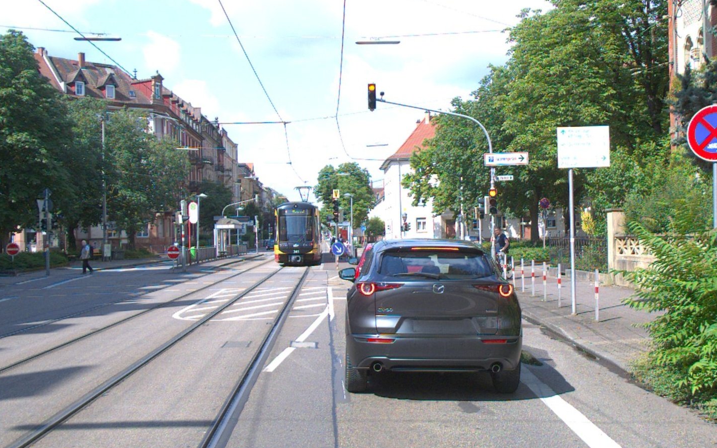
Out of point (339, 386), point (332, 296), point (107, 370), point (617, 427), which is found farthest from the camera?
point (332, 296)

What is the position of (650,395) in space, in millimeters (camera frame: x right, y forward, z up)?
(3009, 8199, -1686)

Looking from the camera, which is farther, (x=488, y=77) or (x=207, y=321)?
(x=488, y=77)

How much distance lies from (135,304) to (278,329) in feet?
26.5

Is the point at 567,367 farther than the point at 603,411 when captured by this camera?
Yes

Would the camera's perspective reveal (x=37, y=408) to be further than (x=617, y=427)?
Yes

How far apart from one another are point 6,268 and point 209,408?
40.5 metres

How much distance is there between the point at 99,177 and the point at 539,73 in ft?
115

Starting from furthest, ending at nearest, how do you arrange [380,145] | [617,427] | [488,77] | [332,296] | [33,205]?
[380,145] > [33,205] > [488,77] > [332,296] > [617,427]

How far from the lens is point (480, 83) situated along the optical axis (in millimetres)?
46352

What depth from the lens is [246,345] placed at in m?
11.7

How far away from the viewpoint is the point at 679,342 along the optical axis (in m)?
8.12

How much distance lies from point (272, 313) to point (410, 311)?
926 cm

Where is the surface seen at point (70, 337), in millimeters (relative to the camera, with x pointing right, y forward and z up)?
(-4695, 13458, -1773)

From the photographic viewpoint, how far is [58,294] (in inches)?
1040

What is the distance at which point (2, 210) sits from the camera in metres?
47.2

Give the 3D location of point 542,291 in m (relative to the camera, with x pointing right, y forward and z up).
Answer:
(4.98, 21.62, -1.74)

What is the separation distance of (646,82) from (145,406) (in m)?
31.3

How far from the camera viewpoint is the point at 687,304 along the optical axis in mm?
8479

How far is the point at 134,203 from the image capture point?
66066 mm

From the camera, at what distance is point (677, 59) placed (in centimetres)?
3114

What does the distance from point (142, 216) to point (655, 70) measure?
2014 inches

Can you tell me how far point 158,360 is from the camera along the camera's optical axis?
10.6 meters
